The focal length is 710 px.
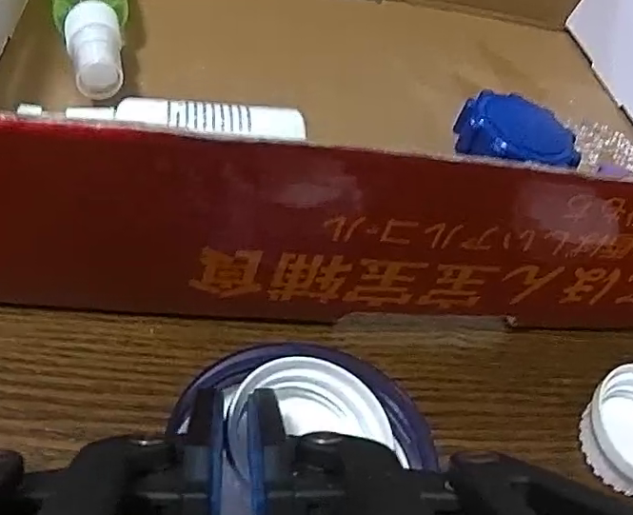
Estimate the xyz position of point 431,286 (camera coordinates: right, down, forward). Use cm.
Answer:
(3.3, 0.8, 20.1)

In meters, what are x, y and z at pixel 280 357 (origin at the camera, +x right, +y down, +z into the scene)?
(-0.009, 0.024, 0.173)

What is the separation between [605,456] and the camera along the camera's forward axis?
190 mm

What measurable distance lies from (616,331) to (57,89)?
0.750ft

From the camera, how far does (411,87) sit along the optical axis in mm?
316

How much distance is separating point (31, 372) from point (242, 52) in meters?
0.181

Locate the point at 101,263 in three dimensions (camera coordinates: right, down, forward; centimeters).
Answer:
(-5.5, 0.2, 17.7)

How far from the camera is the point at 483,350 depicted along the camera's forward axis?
0.219 metres

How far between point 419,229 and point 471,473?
95 millimetres

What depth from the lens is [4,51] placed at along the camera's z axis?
26.9cm

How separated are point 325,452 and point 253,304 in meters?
0.094

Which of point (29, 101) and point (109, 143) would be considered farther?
point (29, 101)

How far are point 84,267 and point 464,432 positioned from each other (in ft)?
0.379

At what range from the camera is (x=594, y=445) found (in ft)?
0.634

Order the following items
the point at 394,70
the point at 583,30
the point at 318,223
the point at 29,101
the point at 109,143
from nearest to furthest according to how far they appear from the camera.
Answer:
the point at 109,143 < the point at 318,223 < the point at 29,101 < the point at 394,70 < the point at 583,30

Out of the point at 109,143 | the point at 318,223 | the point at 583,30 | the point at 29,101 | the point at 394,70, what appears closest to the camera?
the point at 109,143

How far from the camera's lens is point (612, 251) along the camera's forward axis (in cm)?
19.9

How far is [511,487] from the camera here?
8.9 centimetres

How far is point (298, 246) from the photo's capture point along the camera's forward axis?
0.180 m

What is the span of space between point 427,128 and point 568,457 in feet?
0.502

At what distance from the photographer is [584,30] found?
0.380 meters

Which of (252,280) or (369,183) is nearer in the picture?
(369,183)

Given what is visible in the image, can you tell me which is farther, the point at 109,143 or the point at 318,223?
the point at 318,223
